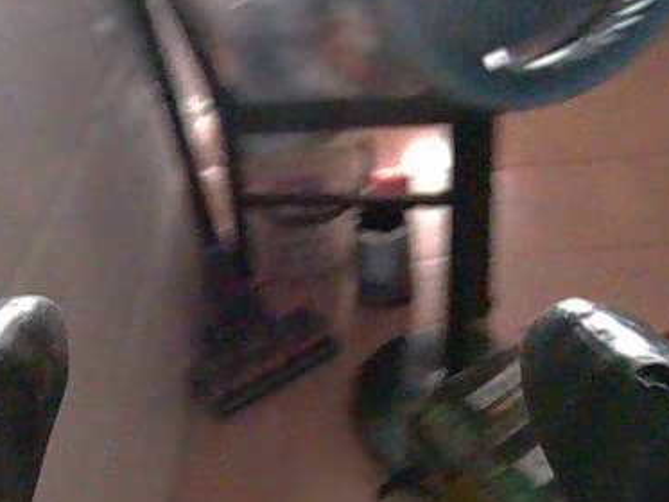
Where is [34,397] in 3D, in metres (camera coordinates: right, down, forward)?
(-0.037, 0.018, 0.085)

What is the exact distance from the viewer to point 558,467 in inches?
3.69

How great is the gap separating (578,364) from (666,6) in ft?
1.741

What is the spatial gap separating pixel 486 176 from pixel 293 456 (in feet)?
1.371

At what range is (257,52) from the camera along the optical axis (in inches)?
33.95

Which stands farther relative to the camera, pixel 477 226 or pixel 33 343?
pixel 477 226

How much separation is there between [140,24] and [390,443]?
1.888 ft

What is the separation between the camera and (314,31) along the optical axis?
2.731ft

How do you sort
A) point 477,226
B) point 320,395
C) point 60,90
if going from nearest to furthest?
point 60,90 < point 477,226 < point 320,395

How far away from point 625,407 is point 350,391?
918 millimetres

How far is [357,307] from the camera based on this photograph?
3.617 ft

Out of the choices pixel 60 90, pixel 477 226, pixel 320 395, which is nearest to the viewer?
pixel 60 90

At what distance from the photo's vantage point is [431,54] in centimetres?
52.2

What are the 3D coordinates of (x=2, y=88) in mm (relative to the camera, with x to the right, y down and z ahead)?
(-250, -123, 534)

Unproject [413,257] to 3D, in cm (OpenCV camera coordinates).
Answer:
(11.0, 1.1, 106.8)

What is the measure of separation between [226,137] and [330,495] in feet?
1.535

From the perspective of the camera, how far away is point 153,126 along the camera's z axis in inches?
34.63

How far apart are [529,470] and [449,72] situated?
17.70 inches

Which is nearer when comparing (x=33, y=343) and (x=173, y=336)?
(x=33, y=343)

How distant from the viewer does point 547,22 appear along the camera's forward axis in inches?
21.02

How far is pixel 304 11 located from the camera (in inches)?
32.18

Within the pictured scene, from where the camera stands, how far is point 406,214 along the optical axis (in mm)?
1038

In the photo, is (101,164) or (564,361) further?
(101,164)
